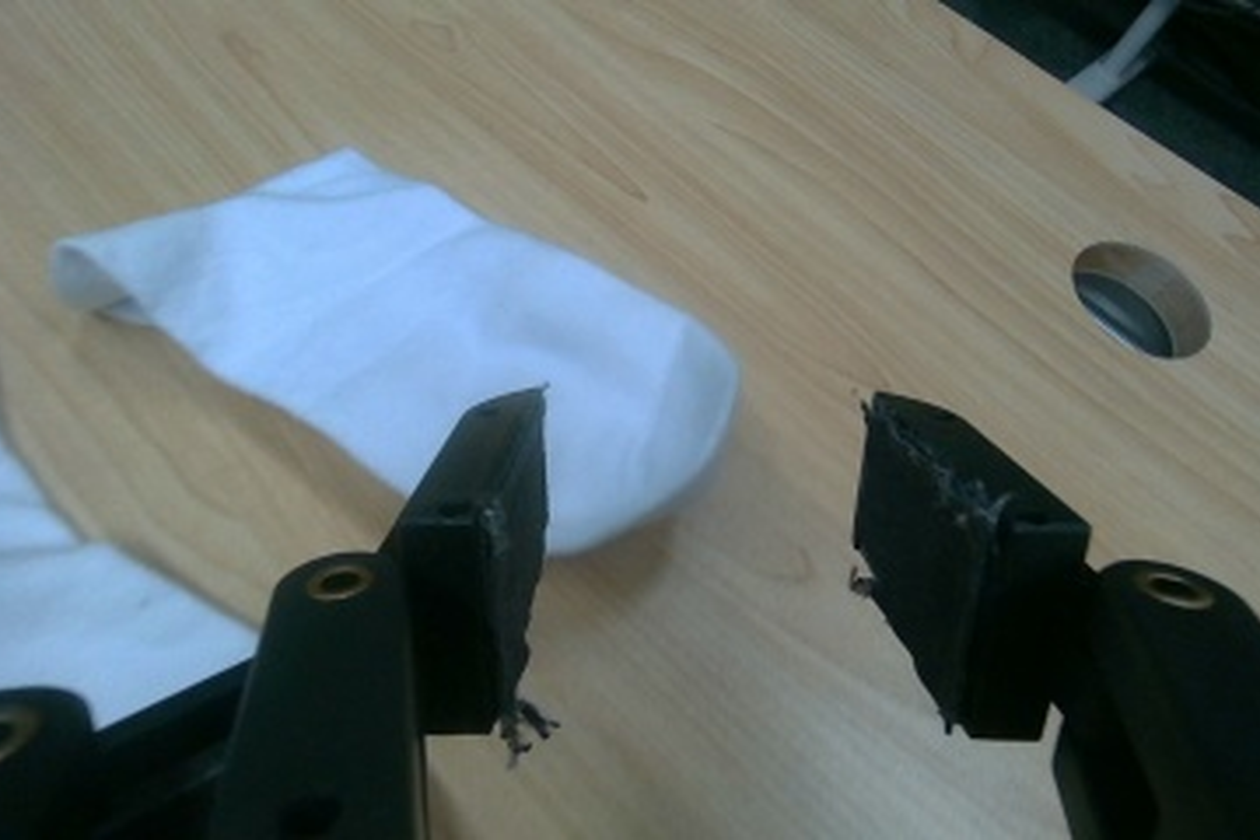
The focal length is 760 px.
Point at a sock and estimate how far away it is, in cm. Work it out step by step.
Pixel: (369, 306)
Endpoints: (166, 213), (695, 478)
Span in the image = √((695 − 166)² + (478 − 213)²) = 592 px
True span ≈ 14.9 cm
Distance = focal length × true span ÷ span in the image = 760 × 14.9 ÷ 592 = 19.1 cm
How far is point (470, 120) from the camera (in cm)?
25.4
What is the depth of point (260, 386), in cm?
18.3
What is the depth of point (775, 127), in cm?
27.5
